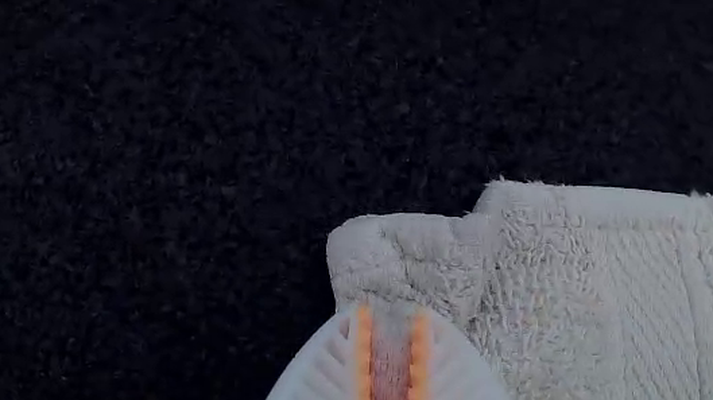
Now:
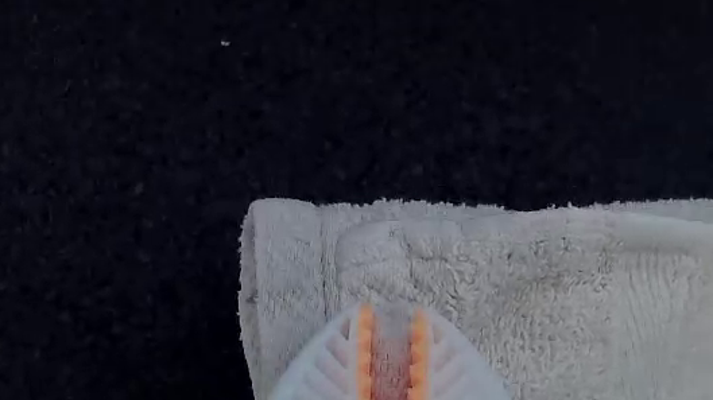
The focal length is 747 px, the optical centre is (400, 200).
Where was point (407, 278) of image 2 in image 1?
moved
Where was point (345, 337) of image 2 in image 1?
moved
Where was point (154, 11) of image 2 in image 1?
out of view
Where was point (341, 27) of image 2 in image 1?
out of view
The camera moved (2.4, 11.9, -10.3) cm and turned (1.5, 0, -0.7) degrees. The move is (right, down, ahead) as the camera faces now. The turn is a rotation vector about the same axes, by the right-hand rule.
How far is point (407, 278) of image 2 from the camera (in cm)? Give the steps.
Match in image 1: it moved, so can't triangulate
Estimated depth: about 14.5 cm
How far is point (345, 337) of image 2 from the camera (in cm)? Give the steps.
Match in image 1: it moved, so can't triangulate
Estimated depth: about 12.2 cm
